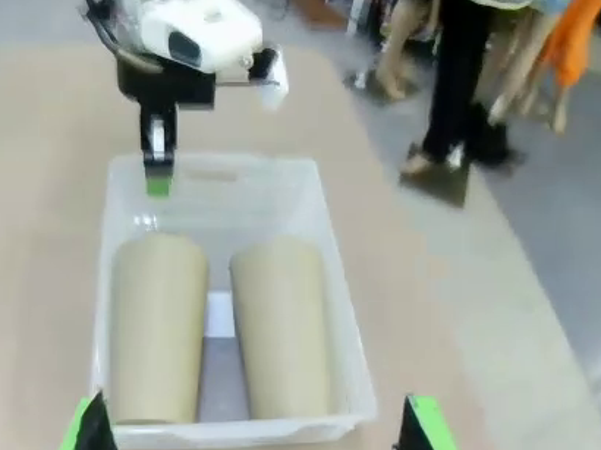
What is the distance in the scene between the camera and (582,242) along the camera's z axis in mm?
2045

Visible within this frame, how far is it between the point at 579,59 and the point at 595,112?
67.9cm

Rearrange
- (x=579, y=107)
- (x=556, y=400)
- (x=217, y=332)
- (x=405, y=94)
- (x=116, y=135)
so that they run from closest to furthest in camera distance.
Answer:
(x=217, y=332), (x=116, y=135), (x=556, y=400), (x=405, y=94), (x=579, y=107)

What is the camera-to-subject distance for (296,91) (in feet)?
2.62

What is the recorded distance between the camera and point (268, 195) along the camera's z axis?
1.882 feet

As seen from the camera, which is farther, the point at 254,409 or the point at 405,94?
the point at 405,94

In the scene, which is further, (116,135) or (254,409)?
(116,135)

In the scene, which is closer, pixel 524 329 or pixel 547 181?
pixel 524 329

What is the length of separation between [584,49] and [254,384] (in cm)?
267.0

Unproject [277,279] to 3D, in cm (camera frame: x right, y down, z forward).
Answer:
(-1.9, 4.5, 44.3)

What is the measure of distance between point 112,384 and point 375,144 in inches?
76.23

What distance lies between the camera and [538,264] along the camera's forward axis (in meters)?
1.90

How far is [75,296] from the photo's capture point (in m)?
0.49

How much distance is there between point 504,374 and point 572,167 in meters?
1.37

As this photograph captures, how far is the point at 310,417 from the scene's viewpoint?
0.39m

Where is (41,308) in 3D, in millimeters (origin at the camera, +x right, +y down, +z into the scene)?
(-249, 80, 469)

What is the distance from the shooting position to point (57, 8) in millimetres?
2677

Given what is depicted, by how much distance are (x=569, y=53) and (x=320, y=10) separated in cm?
148.2

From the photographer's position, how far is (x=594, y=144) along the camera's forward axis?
2.66 m

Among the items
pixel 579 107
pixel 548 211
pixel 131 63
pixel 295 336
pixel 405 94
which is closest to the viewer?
pixel 131 63

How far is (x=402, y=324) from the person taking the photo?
1.752ft

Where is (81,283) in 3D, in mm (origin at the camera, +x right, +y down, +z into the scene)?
(-218, 58, 498)

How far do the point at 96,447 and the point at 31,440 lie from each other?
0.34 m
